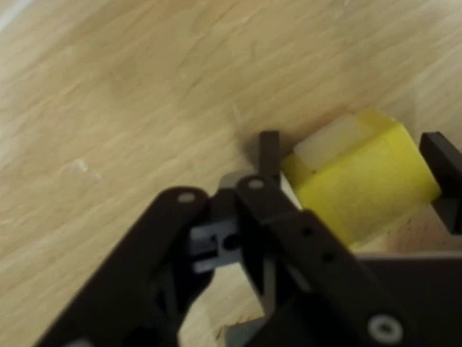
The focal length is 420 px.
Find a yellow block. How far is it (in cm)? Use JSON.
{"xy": [370, 182], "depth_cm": 13.3}
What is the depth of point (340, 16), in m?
0.146
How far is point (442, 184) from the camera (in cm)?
14.0
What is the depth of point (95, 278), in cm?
8.4
